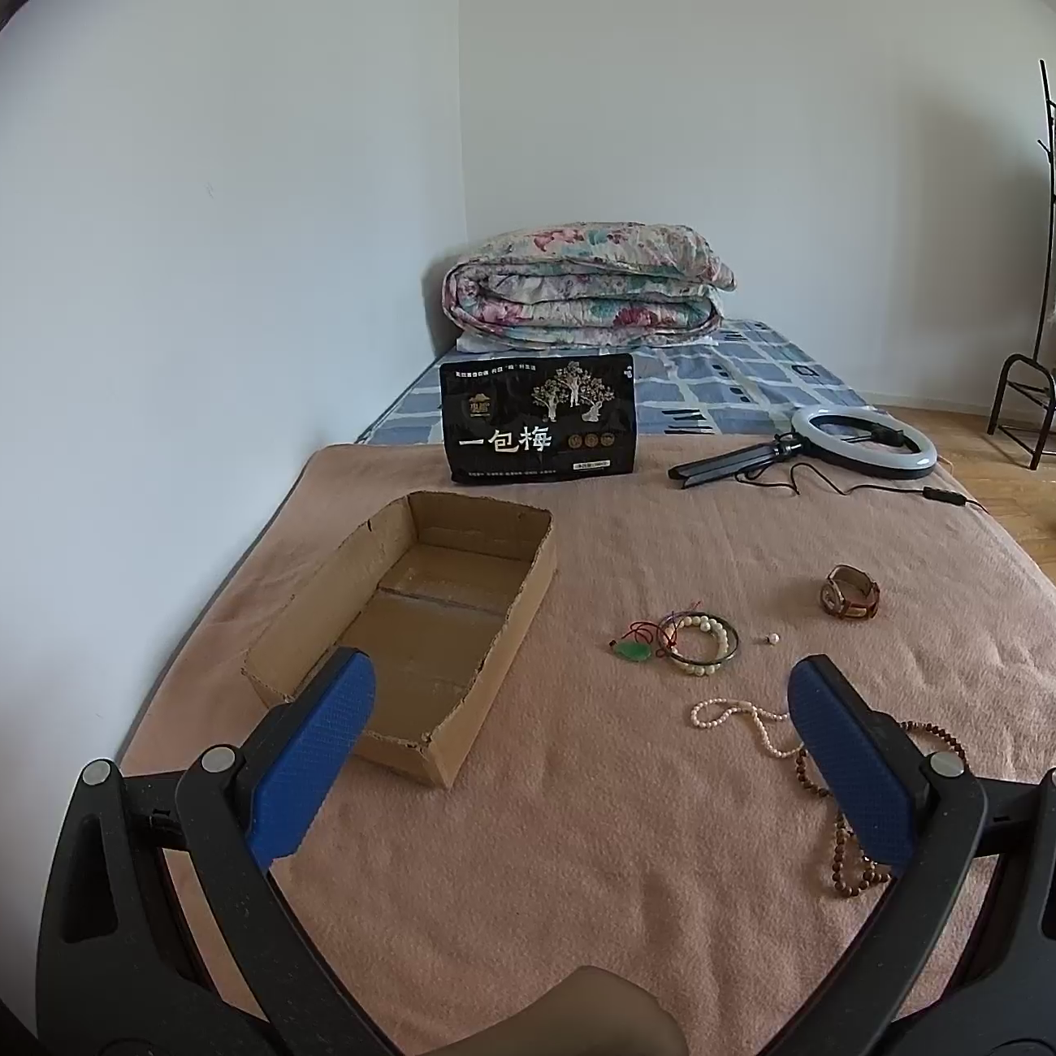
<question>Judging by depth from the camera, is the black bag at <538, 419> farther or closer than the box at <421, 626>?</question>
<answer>farther</answer>
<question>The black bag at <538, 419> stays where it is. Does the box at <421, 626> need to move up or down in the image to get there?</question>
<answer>up</answer>
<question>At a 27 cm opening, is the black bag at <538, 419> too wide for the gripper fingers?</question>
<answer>No</answer>
